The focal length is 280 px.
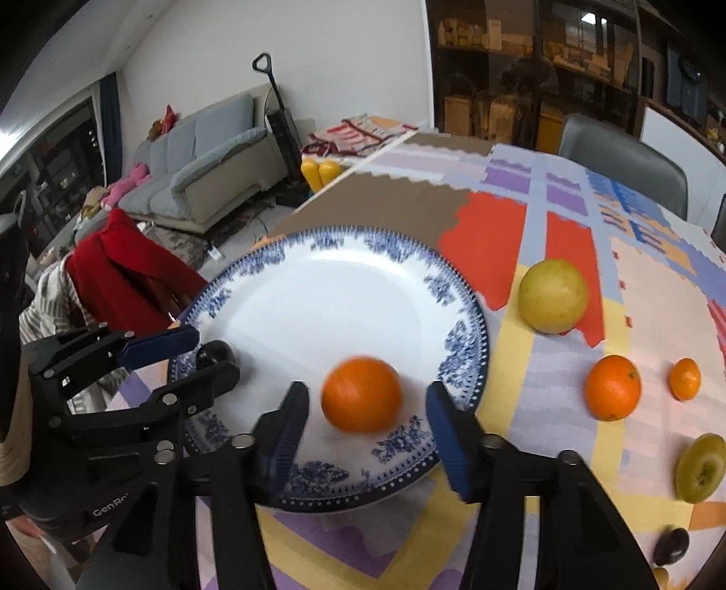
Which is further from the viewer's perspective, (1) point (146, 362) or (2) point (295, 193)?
(2) point (295, 193)

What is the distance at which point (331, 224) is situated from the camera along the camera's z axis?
0.894 ft

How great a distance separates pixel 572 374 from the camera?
0.143m

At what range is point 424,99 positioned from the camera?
1124mm

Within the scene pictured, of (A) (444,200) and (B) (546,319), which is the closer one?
(B) (546,319)

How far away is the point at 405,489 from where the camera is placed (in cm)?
11.9

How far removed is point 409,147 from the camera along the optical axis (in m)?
0.419

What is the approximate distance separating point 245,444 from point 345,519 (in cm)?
8.0

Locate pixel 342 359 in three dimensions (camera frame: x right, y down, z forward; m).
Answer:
(-0.015, 0.028, 0.168)

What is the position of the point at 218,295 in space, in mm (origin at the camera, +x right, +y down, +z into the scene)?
(-122, -14, 206)

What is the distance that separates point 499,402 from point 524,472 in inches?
3.29

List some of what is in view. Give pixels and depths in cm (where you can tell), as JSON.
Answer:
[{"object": "green fruit", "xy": [701, 468]}, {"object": "small tangerine", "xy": [684, 378]}, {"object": "patchwork-covered desk", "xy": [551, 408], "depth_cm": 13.3}, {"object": "large yellow-green fruit", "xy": [552, 296], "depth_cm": 14.0}]

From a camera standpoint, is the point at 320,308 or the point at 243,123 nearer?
the point at 320,308

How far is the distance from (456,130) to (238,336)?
124.9 centimetres

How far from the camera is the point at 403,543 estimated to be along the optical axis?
10.1 centimetres

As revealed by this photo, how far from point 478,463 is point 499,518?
0.024 m

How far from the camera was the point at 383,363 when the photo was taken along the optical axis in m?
0.135

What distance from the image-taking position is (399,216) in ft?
0.889
